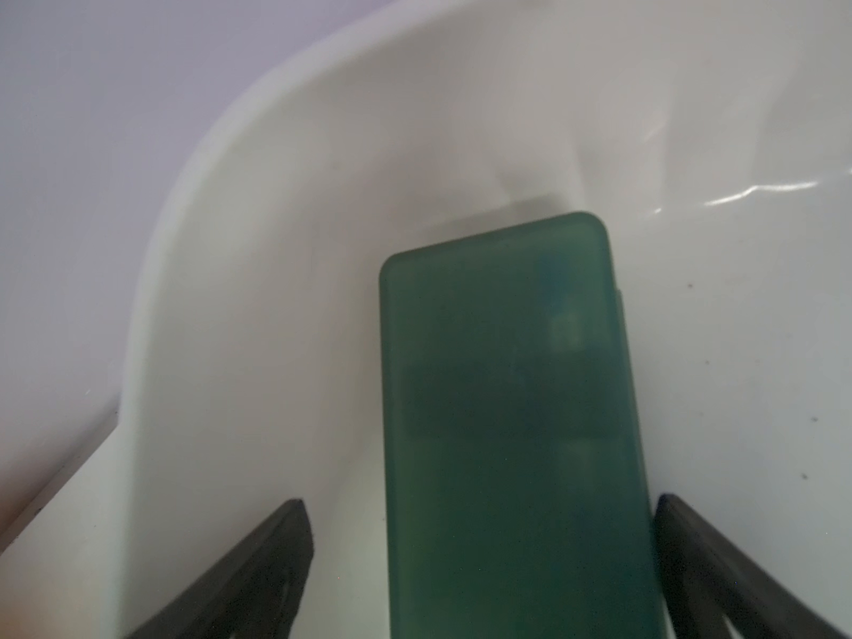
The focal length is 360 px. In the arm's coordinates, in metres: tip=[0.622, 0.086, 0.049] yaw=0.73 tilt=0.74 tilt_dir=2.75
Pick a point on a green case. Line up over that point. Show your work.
Green case: at (519, 533)
Spot straight below the gripper: (478, 517)
Offset right in the image ~ 0.013 m
Offset up in the image ~ 0.000 m
Image right, in the arm's axes = (cos(yaw), sin(yaw)) = (cos(0.73), sin(0.73)) = (0.745, 0.667)
Image up, in the arm's axes = (-sin(yaw), cos(yaw)) = (-0.667, 0.745)
Move = offset right * image right + offset up * image up = 0.013 * (0.745, 0.667) + 0.000 * (-0.667, 0.745) = (0.010, 0.009) m
New position = tip + move = (0.622, 0.086) + (0.010, 0.009) = (0.632, 0.095) m
Length of the move = sqrt(0.010**2 + 0.009**2) = 0.013 m
Lined up before moving (within 0.02 m)? 0.013 < 0.02, so yes
